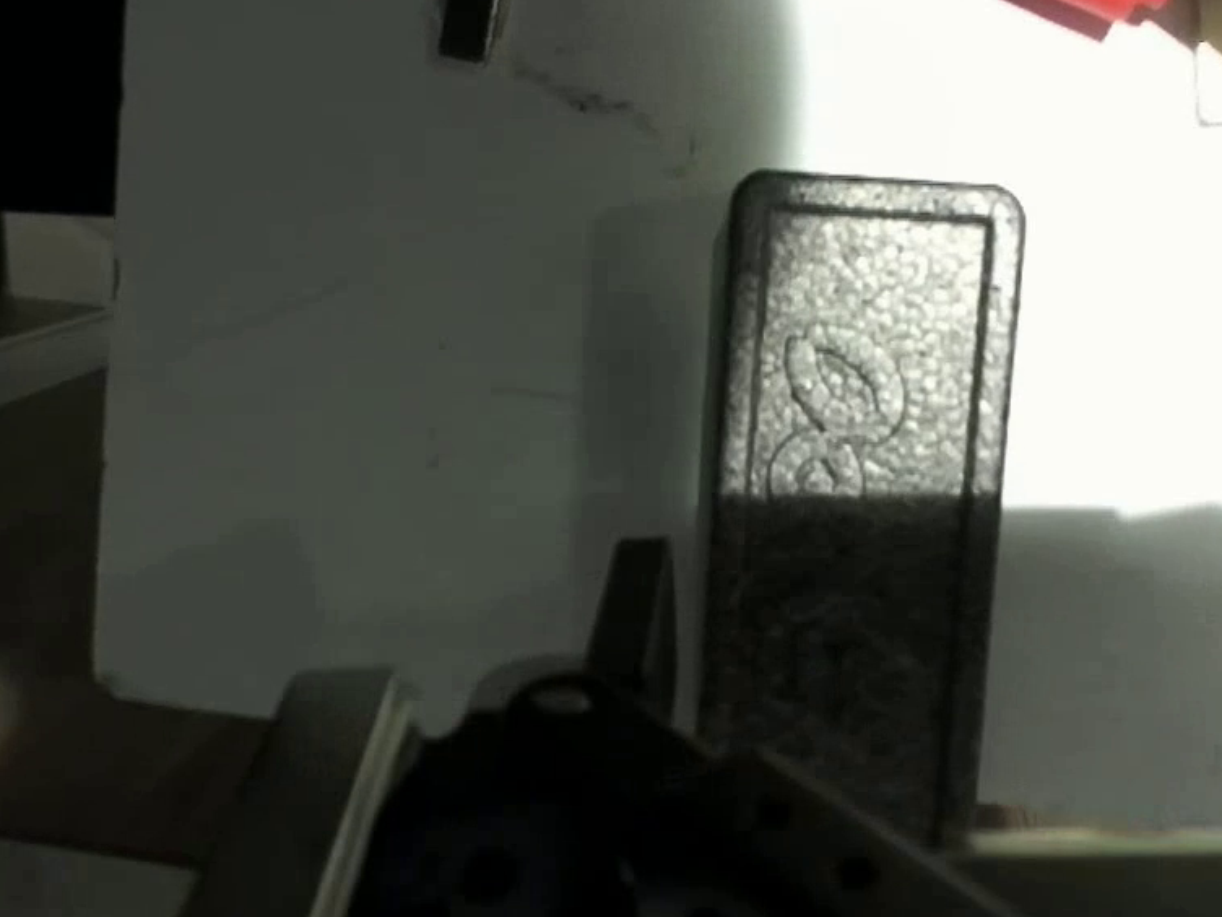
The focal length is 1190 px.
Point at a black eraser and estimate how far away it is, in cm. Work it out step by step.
Position in the image: (863, 472)
Edge pixels: (703, 494), (999, 519)
Size in the image = √((999 - 703)² + (519 - 494)²) = 297 px
Real size ≈ 5.6 cm
Distance = focal length · real size / size in the image = 1190 · 5.6 / 297 = 22.4 cm
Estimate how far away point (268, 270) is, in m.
0.232
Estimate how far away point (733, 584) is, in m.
0.225
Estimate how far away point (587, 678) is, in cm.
11.7
